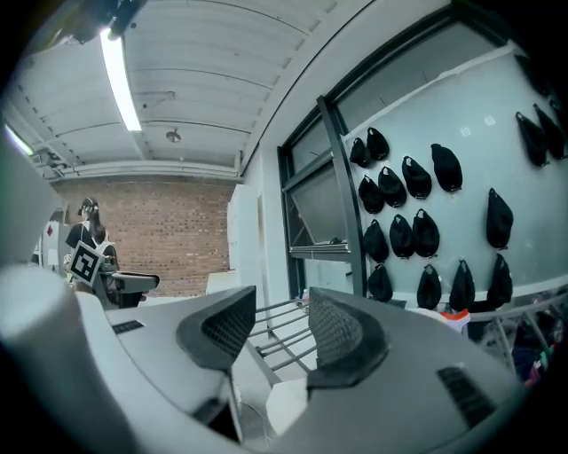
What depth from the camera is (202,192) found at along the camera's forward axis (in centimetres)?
234.8

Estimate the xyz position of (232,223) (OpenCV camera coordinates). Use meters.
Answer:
(-0.756, 0.022, 2.066)

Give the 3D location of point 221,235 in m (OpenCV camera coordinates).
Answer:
(-1.109, 0.243, 2.395)

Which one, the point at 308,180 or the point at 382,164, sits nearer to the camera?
the point at 382,164

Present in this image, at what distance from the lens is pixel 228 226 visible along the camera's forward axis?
229.2 cm

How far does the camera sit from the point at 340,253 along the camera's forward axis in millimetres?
986

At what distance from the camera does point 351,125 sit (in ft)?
3.328

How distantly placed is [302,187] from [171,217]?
226.8cm

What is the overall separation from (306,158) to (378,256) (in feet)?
4.599

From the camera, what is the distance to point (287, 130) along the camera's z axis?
158.9cm

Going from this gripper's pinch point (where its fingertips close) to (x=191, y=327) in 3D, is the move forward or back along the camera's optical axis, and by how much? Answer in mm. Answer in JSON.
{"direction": "back", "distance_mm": 56}

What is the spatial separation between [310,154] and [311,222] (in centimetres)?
85.0

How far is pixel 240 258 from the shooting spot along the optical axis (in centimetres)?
140.7

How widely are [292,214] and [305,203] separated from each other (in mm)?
219

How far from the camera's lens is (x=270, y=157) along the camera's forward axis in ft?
5.947

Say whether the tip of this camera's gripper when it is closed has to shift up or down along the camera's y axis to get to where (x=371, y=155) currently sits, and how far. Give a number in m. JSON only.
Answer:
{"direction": "up", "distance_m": 0.520}

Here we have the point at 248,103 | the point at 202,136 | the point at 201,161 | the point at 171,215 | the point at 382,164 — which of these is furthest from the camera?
the point at 201,161

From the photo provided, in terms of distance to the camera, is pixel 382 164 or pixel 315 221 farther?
pixel 315 221

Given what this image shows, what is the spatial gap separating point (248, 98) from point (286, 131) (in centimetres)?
64.8

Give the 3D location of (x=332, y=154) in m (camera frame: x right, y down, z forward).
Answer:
(0.433, -0.567, 1.012)

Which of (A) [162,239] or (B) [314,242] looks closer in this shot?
(B) [314,242]

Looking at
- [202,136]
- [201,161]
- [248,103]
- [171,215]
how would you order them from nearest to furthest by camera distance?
[248,103] < [202,136] < [171,215] < [201,161]

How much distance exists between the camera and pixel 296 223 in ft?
5.677

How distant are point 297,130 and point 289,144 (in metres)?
0.268

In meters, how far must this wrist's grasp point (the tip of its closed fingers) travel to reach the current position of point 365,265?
0.952

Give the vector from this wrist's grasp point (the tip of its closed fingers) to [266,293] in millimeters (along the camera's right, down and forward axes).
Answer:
(-159, 793, 1387)

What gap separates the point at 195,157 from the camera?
2237mm
